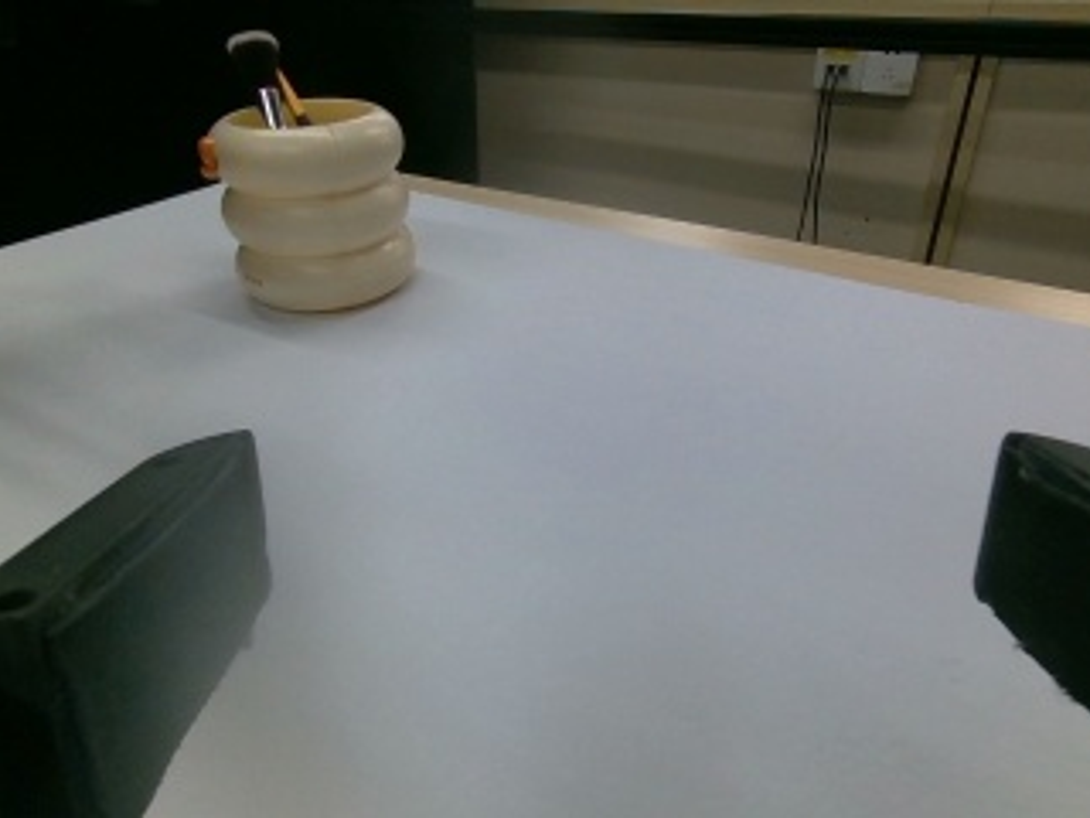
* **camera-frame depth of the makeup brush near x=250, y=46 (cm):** 38.5
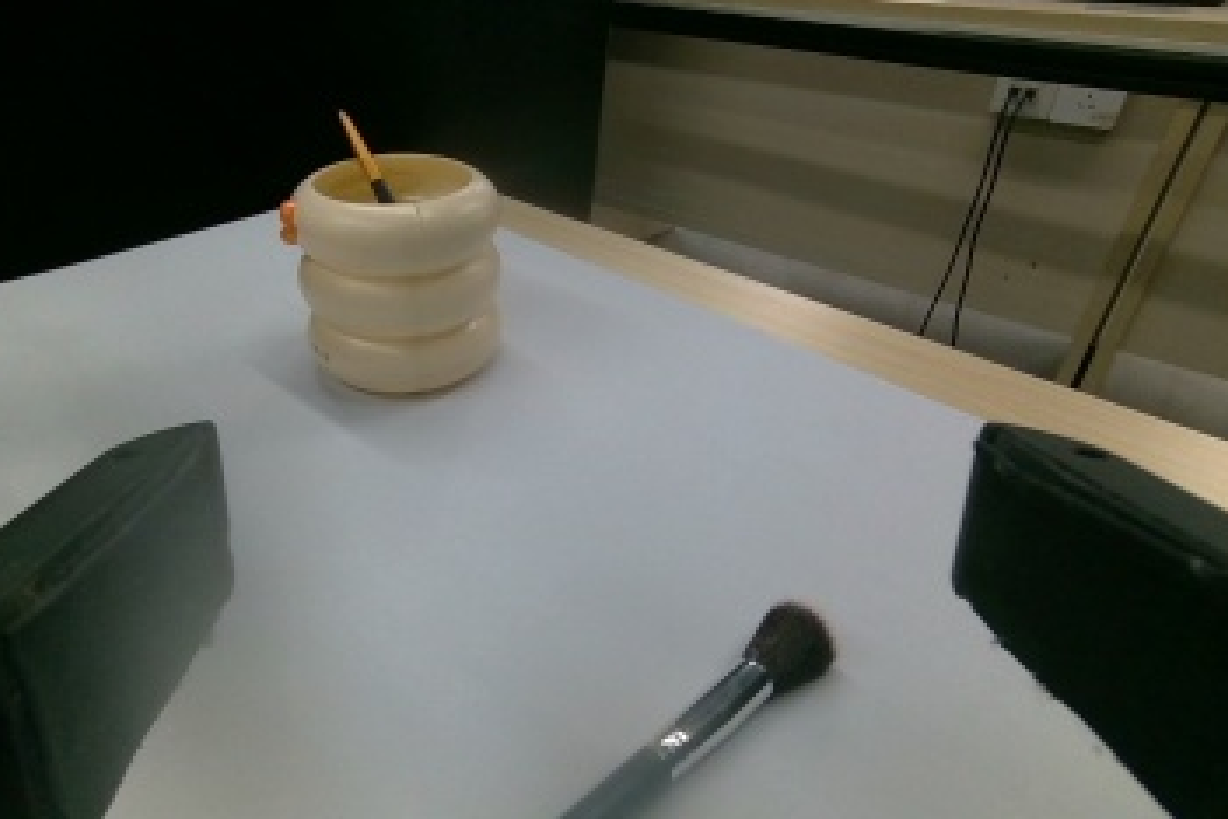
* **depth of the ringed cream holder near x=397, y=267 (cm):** 34.0
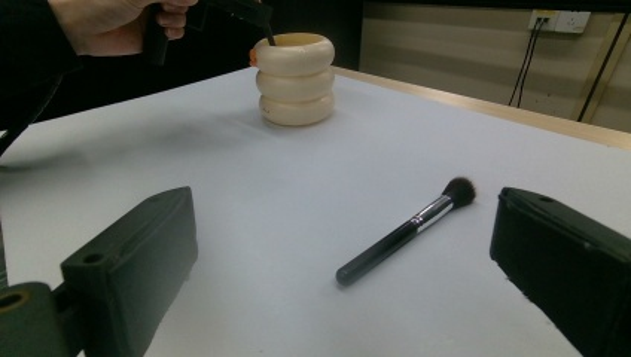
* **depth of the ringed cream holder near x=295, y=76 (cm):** 37.9
